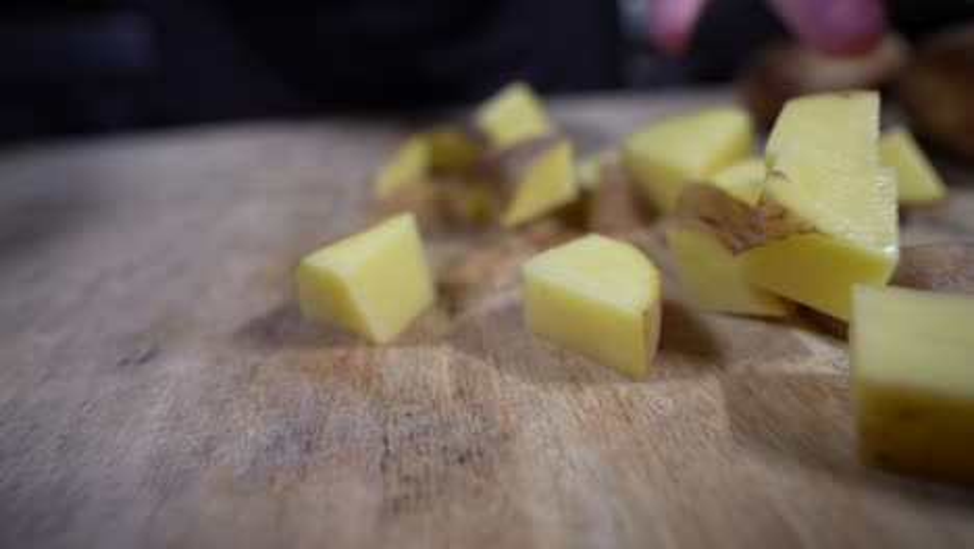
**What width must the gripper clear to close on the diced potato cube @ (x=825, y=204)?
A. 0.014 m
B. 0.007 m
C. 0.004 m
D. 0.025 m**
D.

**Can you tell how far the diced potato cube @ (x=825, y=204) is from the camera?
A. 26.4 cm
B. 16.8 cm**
B.

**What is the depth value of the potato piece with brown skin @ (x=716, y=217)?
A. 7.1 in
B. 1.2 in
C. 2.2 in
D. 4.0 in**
A.

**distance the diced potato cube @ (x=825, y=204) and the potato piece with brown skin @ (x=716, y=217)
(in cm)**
2.1 cm

